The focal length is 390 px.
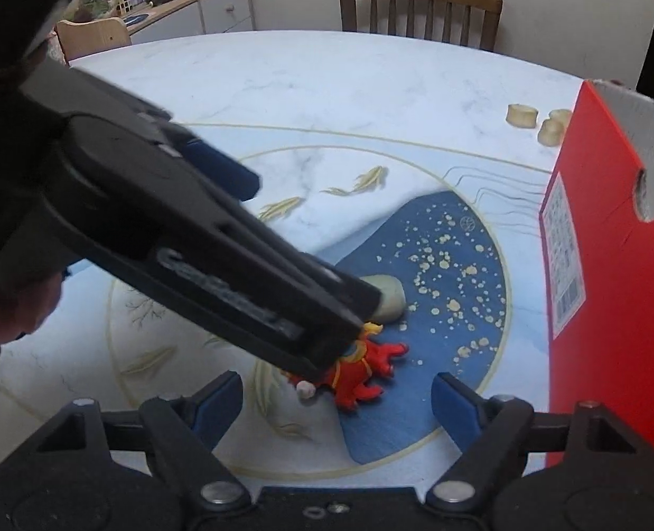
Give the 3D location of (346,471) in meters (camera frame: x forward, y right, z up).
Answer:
(0.156, 0.008, -0.090)

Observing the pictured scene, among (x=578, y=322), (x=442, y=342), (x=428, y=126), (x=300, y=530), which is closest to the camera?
(x=300, y=530)

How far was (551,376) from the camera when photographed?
173 millimetres

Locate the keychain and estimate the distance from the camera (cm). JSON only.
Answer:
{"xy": [364, 373], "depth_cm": 17.3}

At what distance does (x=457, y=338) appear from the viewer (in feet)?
0.642

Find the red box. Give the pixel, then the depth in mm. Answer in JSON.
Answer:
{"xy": [628, 296], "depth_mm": 113}

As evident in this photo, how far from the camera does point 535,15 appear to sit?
34.52 inches

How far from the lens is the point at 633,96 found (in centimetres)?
16.4

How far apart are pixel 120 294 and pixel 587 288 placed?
0.263 metres

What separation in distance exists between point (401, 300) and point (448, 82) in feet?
1.044

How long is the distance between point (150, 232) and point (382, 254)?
17.3cm

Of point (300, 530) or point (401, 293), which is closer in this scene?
point (300, 530)

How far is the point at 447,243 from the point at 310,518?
212mm

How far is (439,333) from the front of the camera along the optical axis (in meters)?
0.198

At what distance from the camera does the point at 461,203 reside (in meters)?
0.263

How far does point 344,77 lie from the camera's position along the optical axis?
0.408 m

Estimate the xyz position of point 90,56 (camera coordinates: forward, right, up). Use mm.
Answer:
(658, -519, 463)

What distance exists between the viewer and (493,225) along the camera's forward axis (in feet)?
0.815

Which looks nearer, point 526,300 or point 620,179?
point 620,179
